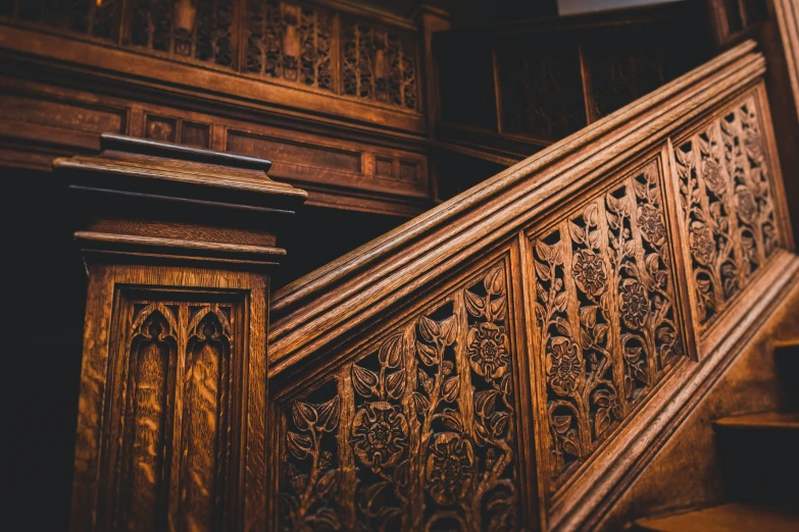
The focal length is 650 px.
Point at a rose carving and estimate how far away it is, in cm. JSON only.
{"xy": [380, 435], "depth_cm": 92.0}
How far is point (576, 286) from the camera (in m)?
1.15
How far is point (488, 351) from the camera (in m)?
1.03
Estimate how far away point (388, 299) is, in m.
0.95
